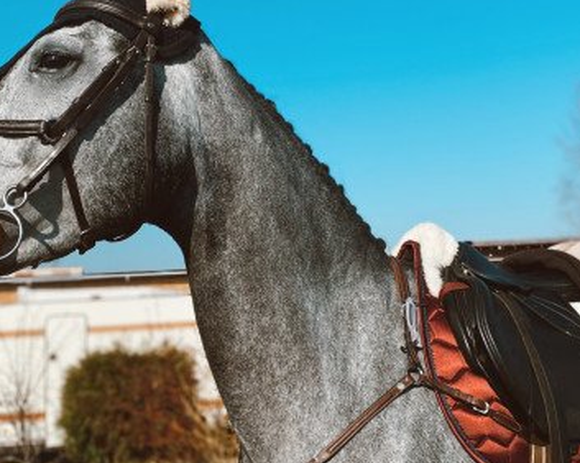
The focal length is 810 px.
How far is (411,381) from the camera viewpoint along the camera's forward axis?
82.2 inches

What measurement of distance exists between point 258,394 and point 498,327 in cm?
67

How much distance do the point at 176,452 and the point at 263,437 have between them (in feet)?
25.7

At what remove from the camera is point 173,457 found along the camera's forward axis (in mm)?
9608

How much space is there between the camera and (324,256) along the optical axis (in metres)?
2.20

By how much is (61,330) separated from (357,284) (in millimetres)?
9289

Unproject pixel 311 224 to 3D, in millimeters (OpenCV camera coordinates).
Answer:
(58, -21, 2198)

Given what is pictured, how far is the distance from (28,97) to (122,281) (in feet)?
30.9

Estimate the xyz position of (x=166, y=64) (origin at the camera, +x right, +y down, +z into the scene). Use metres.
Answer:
(-0.32, -0.44, 2.10)

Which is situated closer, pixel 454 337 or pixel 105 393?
pixel 454 337

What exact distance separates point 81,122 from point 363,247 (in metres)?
0.84

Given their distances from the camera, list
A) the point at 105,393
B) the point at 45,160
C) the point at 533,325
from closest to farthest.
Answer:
1. the point at 45,160
2. the point at 533,325
3. the point at 105,393

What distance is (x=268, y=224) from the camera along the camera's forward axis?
2.12 m

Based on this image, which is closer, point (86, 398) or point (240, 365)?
point (240, 365)

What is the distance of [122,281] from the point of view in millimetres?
11220

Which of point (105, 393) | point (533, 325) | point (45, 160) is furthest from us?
point (105, 393)

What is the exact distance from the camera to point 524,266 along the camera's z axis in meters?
2.90

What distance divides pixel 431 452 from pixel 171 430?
800 centimetres

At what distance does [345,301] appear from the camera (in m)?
2.20

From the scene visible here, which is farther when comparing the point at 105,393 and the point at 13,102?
the point at 105,393

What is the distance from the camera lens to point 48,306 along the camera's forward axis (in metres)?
11.1

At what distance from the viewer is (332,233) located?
2.23 meters

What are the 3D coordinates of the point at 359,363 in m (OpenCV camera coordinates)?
(0.18, 0.35, 2.14)
